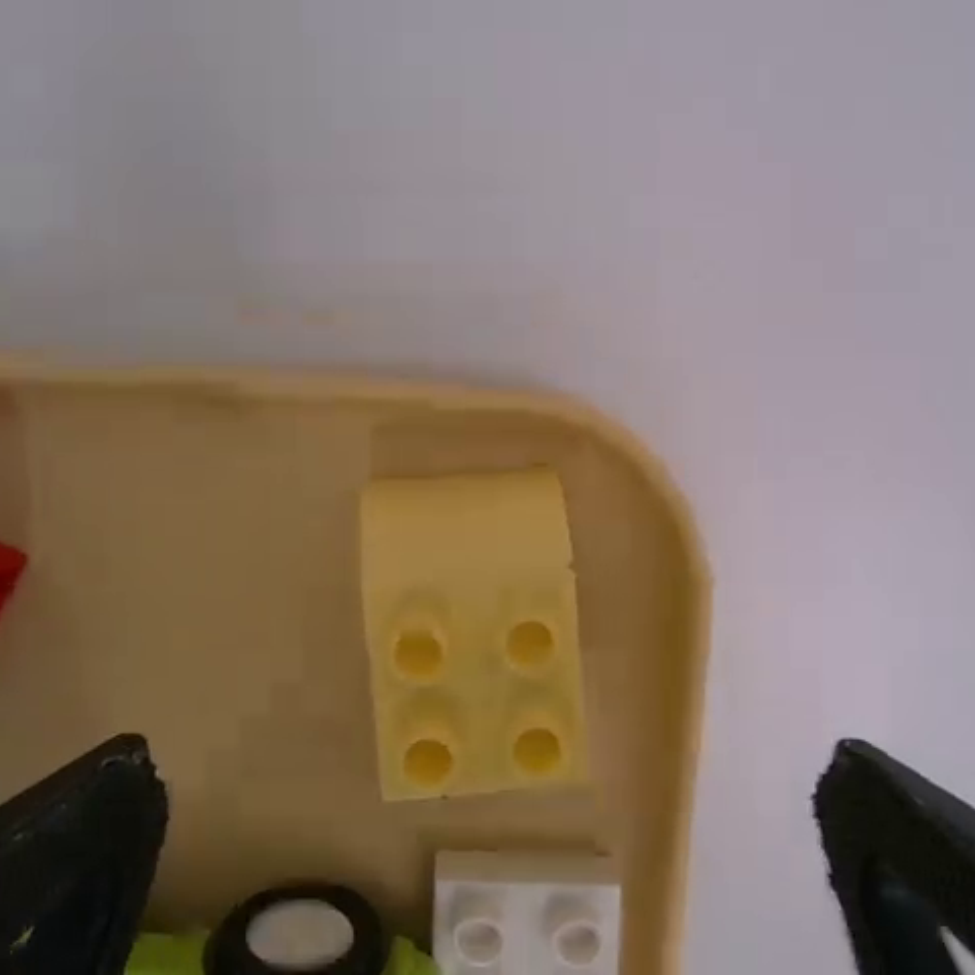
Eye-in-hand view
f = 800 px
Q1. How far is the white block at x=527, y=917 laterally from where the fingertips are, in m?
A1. right 0.007 meters

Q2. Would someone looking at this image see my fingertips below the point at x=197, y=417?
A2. yes

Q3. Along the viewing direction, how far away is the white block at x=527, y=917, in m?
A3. 0.134 meters

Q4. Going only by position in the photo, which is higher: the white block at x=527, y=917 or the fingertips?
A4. the fingertips

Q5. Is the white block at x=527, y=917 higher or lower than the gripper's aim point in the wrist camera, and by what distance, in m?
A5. down 0.051 meters

